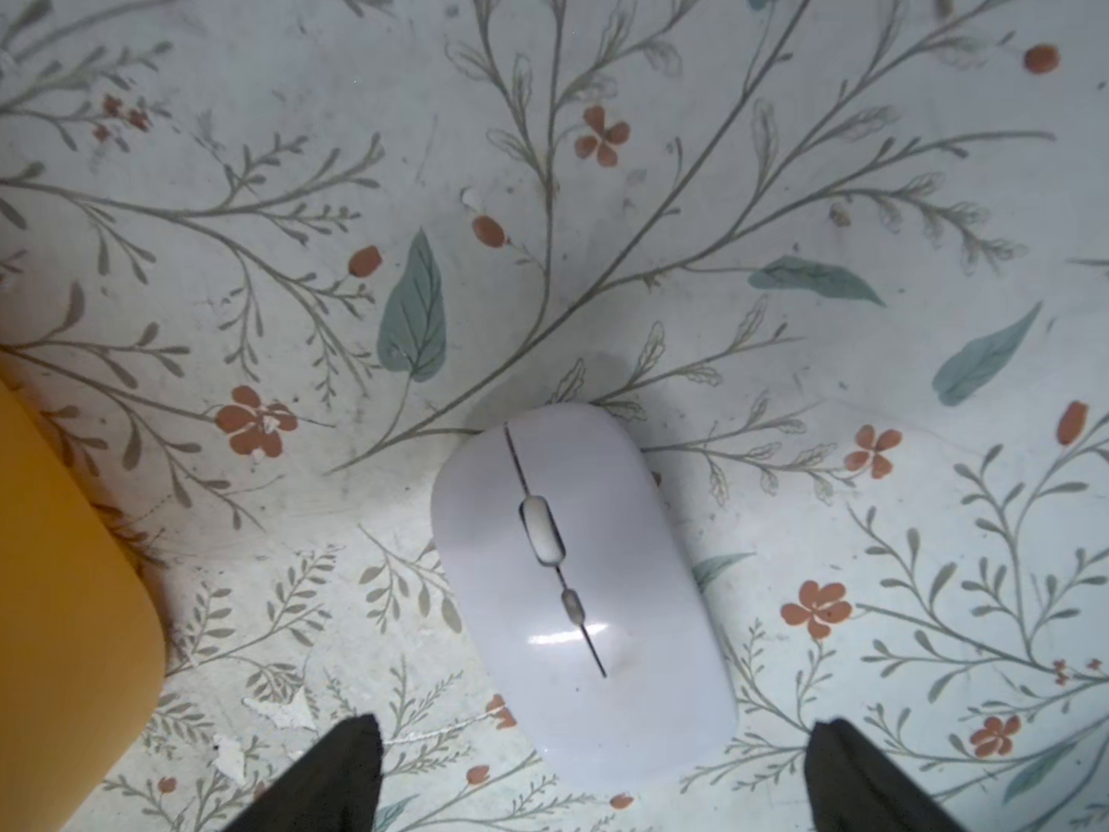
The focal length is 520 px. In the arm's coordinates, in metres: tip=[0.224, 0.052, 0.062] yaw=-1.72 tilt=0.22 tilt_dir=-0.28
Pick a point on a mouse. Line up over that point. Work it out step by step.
Mouse: at (584, 612)
Going straight down, the gripper lands at: (600, 630)
Offset right in the picture: about -0.004 m
Offset up in the picture: about 0.004 m
Picture right, in the arm's axes = (cos(yaw), sin(yaw)) = (cos(-1.72), sin(-1.72)) = (-0.149, -0.989)
Picture up, in the arm's axes = (-sin(yaw), cos(yaw)) = (0.989, -0.149)
Move = offset right * picture right + offset up * picture up = -0.004 * (-0.149, -0.989) + 0.004 * (0.989, -0.149) = (0.005, 0.003) m
Goal = tip + move = (0.224, 0.052) + (0.005, 0.003) = (0.229, 0.055) m
Length of the move = sqrt(0.005^2 + 0.003^2) = 0.006 m
Already lined up (within 0.02 m)? 0.006 < 0.02, so yes
